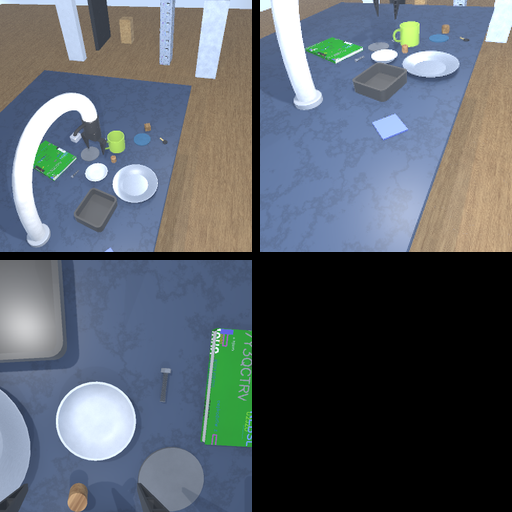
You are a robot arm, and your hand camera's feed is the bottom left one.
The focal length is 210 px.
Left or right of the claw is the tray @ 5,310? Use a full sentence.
With respect to the fingers, the tray @ 5,310 is located on the left.
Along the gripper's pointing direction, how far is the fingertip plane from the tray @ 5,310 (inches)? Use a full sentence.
The approach depth from the fingertips to the tray @ 5,310 is about 6.3 in.
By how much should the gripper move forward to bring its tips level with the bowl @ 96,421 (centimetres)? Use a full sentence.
The approach-axis offset between the TCP and the bowl @ 96,421 is 15.7 cm.
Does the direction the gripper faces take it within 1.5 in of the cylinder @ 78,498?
no
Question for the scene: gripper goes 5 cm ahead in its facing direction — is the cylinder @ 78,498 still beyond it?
yes
